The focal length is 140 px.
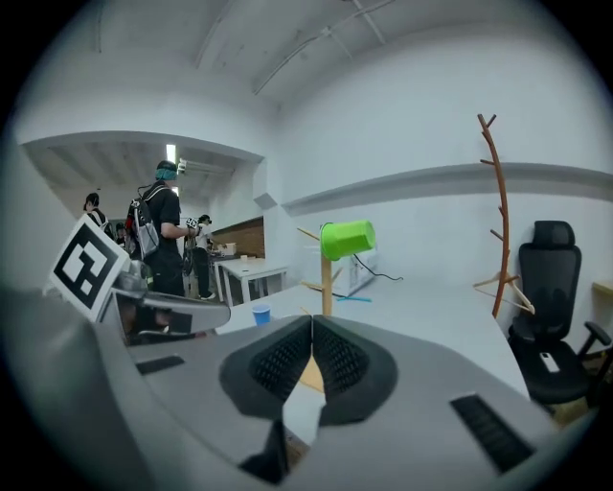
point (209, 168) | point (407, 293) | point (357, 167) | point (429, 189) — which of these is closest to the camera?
point (407, 293)

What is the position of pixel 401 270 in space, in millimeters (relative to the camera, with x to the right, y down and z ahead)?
(671, 217, 968)

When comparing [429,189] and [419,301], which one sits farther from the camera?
[429,189]

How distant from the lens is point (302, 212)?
170.6cm

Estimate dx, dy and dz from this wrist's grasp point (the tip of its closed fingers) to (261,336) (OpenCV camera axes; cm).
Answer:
(-2.3, 0.3, -3.2)

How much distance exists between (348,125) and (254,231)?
227.9 centimetres

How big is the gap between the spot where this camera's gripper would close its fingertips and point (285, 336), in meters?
0.03

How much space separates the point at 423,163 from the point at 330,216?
90.9 centimetres

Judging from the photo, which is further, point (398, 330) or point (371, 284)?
point (371, 284)

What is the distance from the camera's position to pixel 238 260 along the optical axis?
6.380 feet

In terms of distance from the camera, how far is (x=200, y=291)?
6.859 feet

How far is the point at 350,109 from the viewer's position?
1030mm

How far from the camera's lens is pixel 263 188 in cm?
168.0

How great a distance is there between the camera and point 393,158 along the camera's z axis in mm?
860

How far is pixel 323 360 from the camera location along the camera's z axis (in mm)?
89

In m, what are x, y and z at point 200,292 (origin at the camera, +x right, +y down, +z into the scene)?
(-1.955, 0.897, 2.086)

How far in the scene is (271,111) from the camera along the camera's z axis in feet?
5.58

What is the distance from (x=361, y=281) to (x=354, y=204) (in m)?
0.73

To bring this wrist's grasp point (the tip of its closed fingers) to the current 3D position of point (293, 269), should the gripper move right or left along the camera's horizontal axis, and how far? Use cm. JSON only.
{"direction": "left", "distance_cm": 23.1}

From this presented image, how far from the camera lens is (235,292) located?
248.5 centimetres

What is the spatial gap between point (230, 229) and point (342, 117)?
11.785 ft

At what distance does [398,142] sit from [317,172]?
0.77 metres

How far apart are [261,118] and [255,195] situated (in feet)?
3.67

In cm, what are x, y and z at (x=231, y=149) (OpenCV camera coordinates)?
(-96.1, -110.5, 141.2)

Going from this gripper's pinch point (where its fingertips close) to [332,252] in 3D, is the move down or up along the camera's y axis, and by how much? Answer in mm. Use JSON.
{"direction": "up", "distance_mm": 35}

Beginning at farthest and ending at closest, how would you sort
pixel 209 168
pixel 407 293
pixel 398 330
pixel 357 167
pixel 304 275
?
1. pixel 209 168
2. pixel 304 275
3. pixel 357 167
4. pixel 407 293
5. pixel 398 330

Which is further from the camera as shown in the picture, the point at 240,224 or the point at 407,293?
the point at 240,224
